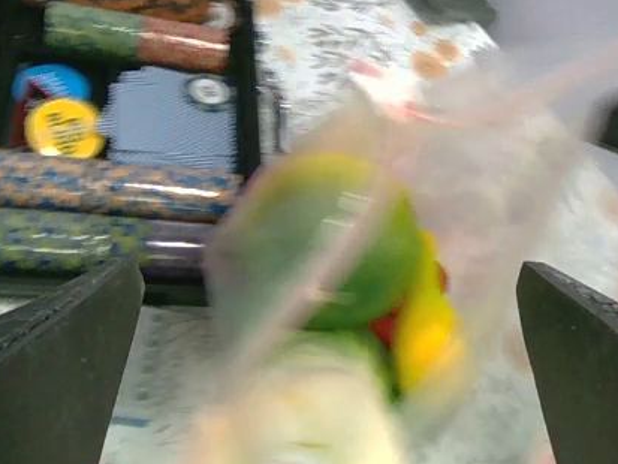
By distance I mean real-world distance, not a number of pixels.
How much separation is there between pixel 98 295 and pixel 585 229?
58.2 cm

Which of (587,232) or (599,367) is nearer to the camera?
(599,367)

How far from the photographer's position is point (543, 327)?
13.1cm

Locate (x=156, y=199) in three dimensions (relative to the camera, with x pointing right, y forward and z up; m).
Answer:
(-0.103, 0.441, 0.022)

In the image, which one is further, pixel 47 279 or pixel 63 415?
pixel 47 279

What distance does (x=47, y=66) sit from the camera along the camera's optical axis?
1.619 feet

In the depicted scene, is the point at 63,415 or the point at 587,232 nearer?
the point at 63,415

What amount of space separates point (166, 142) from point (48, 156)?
8.7 centimetres

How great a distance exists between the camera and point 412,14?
0.694 m

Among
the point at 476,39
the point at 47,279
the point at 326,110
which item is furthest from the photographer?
the point at 476,39

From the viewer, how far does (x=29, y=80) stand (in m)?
0.478

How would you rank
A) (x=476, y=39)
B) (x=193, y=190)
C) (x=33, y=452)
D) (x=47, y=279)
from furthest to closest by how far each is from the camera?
1. (x=476, y=39)
2. (x=193, y=190)
3. (x=47, y=279)
4. (x=33, y=452)

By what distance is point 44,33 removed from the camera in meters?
0.493

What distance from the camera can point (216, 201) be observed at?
45.3 cm

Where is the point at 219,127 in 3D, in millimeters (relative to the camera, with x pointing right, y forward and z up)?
(-70, 506, 82)

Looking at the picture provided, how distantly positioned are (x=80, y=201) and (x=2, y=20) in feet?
0.551

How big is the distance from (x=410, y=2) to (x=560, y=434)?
0.657 m

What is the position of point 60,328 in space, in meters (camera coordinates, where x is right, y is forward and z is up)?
(-0.041, 0.110, -0.016)

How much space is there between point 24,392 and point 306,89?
1.705 ft

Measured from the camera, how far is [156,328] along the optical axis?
0.443m

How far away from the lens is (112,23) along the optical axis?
1.636ft

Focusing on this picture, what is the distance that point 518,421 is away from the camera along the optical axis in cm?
49.6

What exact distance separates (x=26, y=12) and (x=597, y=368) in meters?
0.513
